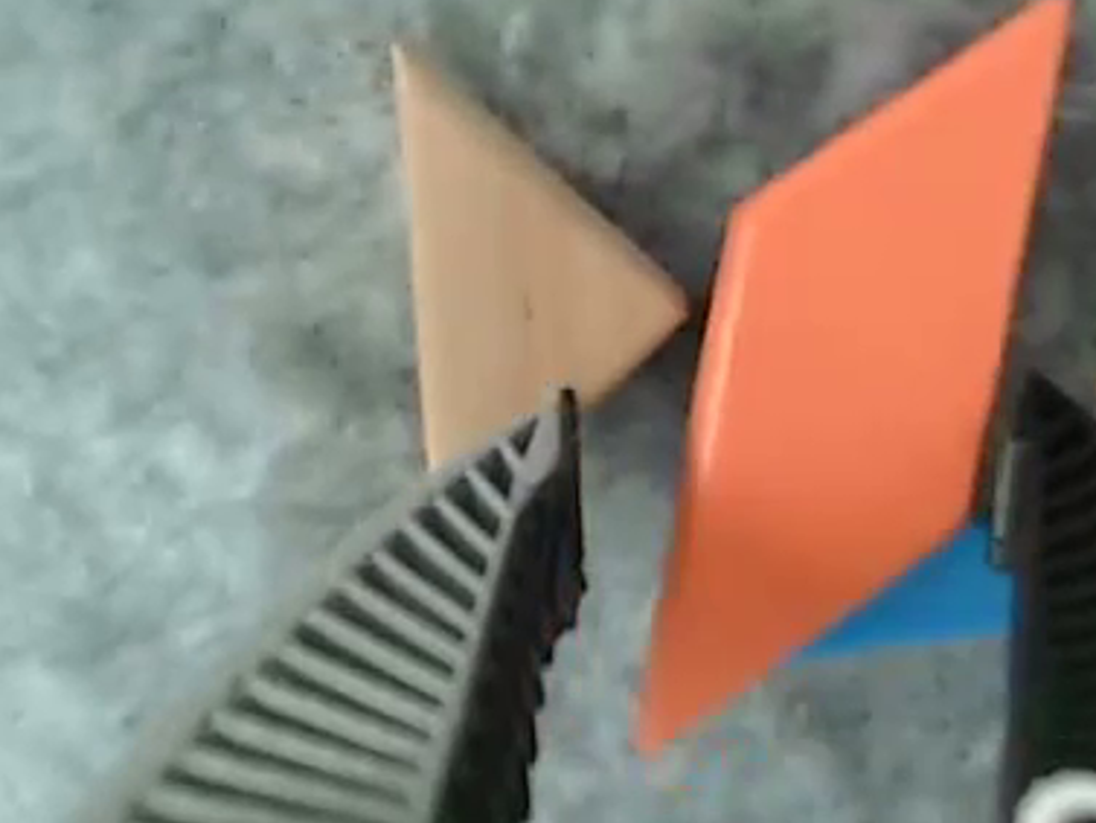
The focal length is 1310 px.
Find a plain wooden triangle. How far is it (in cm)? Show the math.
Position in the image: (504, 277)
Edges: (410, 258), (630, 239)
Apparent span = √((630 − 410)² + (258 − 239)²) = 221 px
Physical span ≈ 2.0 cm
Depth = focal length × physical span / apparent span = 1310 × 2.0 / 221 = 11.9 cm
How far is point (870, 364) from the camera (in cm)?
11.4
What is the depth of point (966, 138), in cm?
11.1
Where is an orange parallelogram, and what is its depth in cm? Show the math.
Position in the image: (853, 364)
Edges: (705, 346), (993, 404)
Apparent span = √((993 − 705)² + (404 − 346)²) = 294 px
Physical span ≈ 2.6 cm
Depth = focal length × physical span / apparent span = 1310 × 2.6 / 294 = 11.6 cm
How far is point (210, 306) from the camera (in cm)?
12.9
